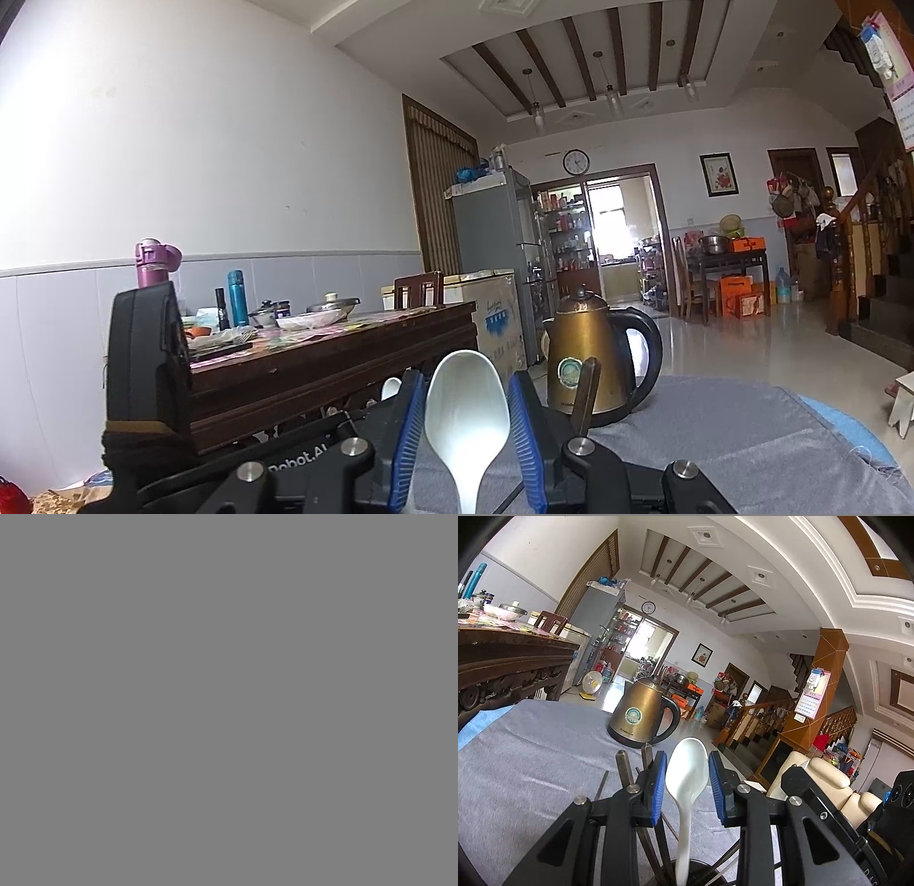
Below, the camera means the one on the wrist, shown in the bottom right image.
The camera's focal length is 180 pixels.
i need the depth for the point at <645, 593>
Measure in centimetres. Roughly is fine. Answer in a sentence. The point at <645, 593> has a depth from the camera of 382cm.
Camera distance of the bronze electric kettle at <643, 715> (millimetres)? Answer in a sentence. Looking through the camera, the bronze electric kettle at <643, 715> is about 523mm away.
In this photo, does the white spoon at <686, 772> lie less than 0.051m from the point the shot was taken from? nope
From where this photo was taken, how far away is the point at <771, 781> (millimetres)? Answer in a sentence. Seen from the camera, the point at <771, 781> lies at a depth of 2062mm.
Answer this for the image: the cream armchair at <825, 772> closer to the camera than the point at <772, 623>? yep
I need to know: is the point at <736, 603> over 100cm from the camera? yep
